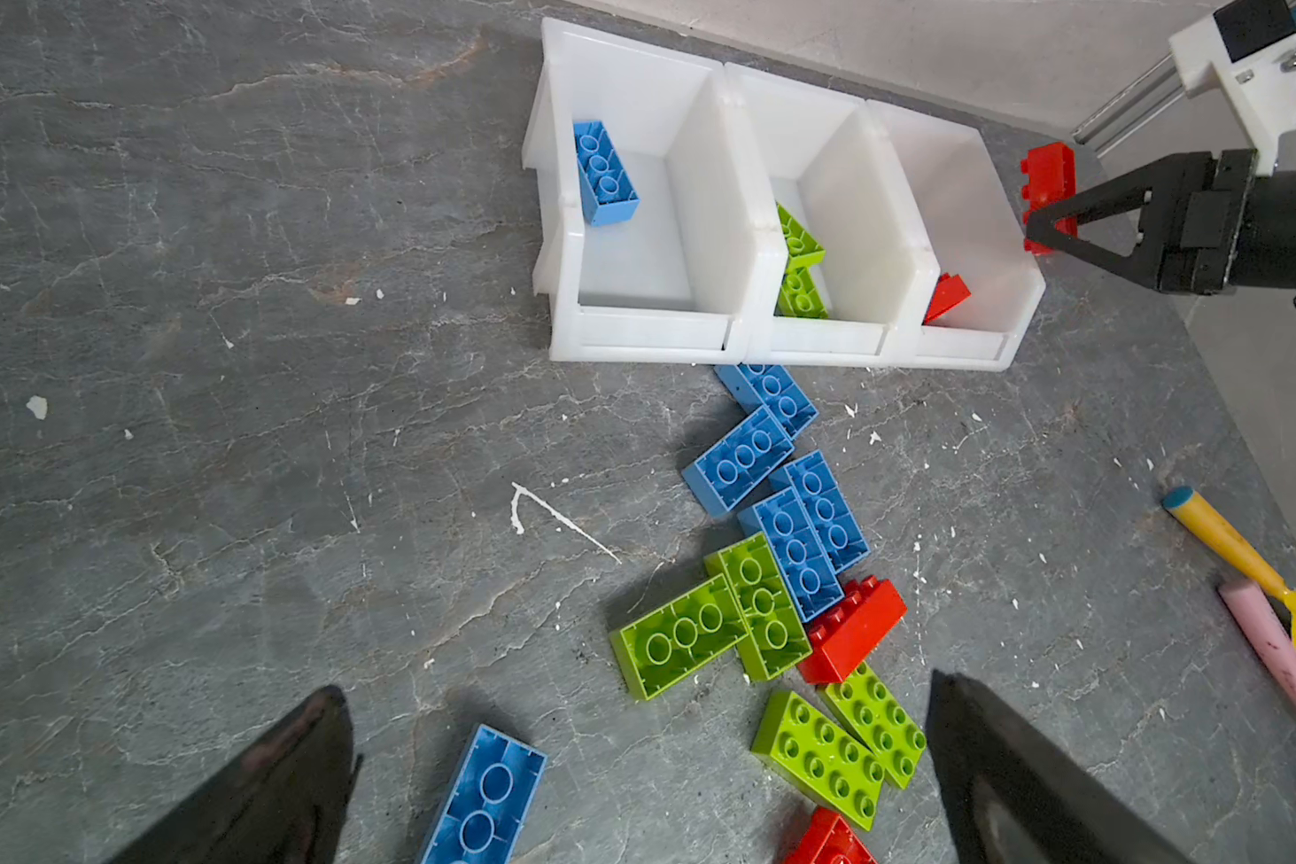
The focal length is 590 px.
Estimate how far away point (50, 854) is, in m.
0.205
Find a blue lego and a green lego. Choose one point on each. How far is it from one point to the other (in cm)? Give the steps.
Blue lego: pixel (807, 474), depth ≈ 35.9 cm
Green lego: pixel (825, 762), depth ≈ 29.9 cm
Gap in the image plane ≈ 12.7 cm
Depth gap = 35.9 − 29.9 = 6.0 cm
Straight-line distance = √(gap in the image plane² + depth gap²) = √(12.7² + 6.0²) = 14.0 cm
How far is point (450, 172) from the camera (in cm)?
37.3
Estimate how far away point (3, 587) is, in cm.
22.6
